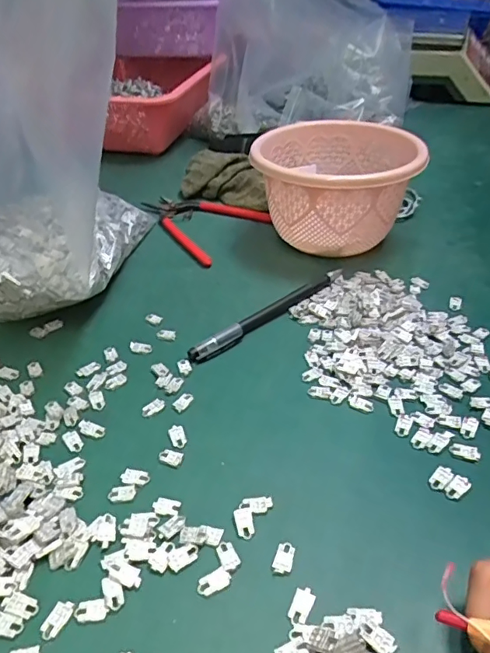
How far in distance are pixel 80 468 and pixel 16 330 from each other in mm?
152

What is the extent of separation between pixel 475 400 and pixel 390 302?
4.14 inches

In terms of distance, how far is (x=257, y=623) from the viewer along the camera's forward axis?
0.701 ft

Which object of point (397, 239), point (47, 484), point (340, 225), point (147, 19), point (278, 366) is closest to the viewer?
point (47, 484)

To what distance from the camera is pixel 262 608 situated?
0.715 ft

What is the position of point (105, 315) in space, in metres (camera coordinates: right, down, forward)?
(-0.111, -0.009, 0.393)

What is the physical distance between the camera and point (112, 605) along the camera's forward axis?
22.1 cm

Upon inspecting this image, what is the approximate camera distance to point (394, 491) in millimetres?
263

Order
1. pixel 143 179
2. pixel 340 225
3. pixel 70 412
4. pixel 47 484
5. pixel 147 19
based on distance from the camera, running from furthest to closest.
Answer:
pixel 147 19 > pixel 143 179 > pixel 340 225 > pixel 70 412 > pixel 47 484

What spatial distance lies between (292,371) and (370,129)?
0.275 m

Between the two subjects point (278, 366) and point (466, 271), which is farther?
point (466, 271)

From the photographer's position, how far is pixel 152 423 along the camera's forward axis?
0.306m

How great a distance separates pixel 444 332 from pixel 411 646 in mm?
216

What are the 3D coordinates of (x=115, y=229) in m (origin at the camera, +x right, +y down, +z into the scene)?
(-0.113, -0.085, 0.433)

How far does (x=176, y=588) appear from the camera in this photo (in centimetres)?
22.7

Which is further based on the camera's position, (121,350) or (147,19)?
(147,19)

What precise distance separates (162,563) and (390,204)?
0.328 meters

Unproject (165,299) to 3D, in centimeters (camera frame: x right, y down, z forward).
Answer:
(-6.6, -2.2, 40.8)

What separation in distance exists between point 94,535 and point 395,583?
5.71 inches

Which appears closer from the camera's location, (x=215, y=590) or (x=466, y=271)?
(x=215, y=590)

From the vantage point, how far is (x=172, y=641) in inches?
8.24

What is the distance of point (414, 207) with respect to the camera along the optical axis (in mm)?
530

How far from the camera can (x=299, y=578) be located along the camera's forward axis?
0.227 metres
